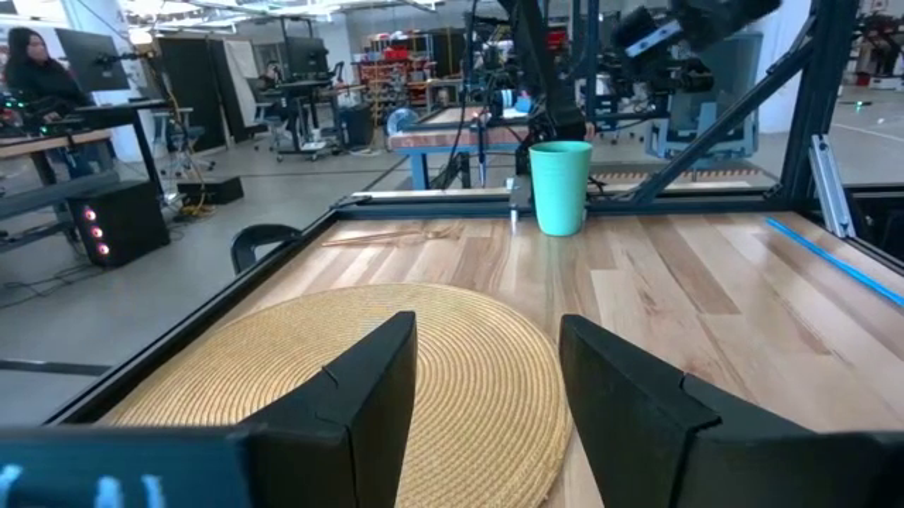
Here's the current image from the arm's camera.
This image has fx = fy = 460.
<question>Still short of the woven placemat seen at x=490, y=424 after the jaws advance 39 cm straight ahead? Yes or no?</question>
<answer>no</answer>
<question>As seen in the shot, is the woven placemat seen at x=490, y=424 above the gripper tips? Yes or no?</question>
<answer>no</answer>
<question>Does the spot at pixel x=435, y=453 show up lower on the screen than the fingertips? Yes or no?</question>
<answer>yes</answer>
